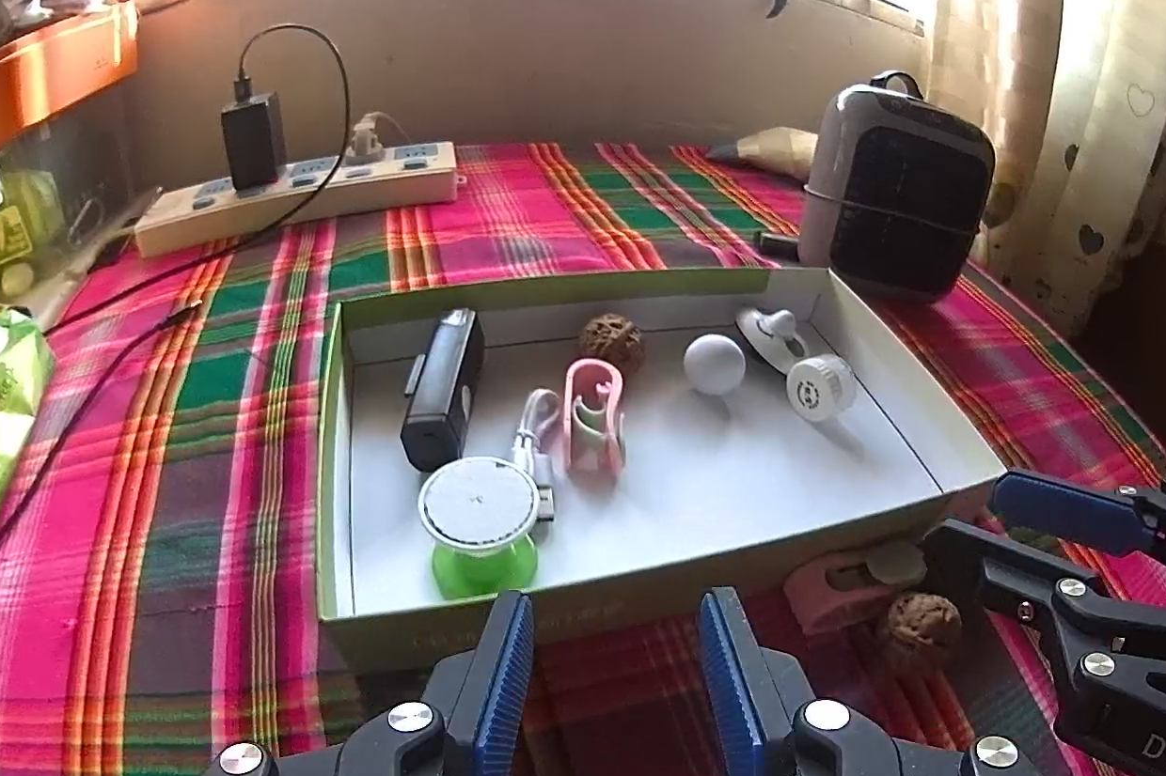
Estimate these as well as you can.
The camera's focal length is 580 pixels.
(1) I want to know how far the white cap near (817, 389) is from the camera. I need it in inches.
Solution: 9.0 in
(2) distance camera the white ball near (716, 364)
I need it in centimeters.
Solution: 23.2 cm
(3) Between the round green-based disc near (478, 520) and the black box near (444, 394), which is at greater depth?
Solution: the black box
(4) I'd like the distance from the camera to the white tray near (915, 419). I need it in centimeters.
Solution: 23.3 cm
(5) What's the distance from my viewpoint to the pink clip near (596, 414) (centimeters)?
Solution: 21.1 cm
